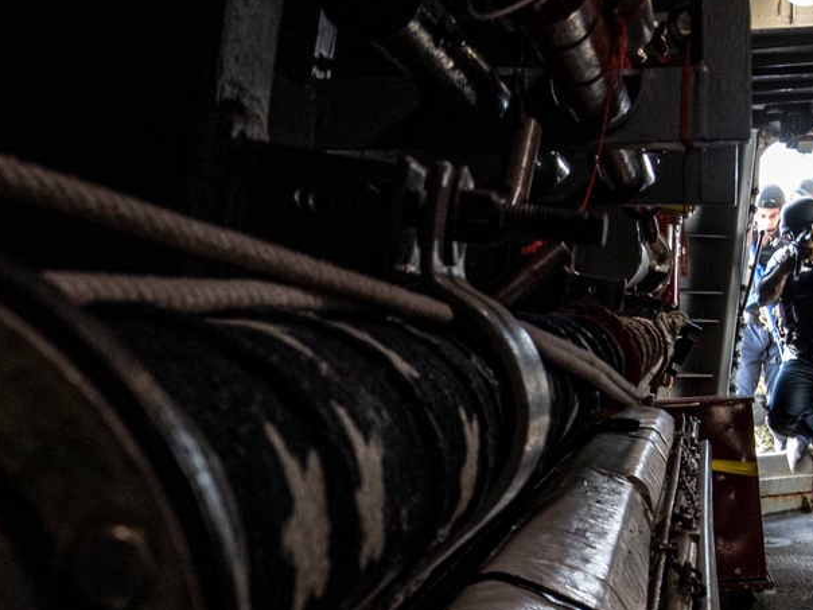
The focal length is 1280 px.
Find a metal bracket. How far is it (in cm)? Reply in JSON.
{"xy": [496, 334], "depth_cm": 123.8}
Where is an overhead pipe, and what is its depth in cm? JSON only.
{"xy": [575, 45], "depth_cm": 198.1}
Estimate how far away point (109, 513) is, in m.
0.693
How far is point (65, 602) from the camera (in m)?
0.703
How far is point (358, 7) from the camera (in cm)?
182.5
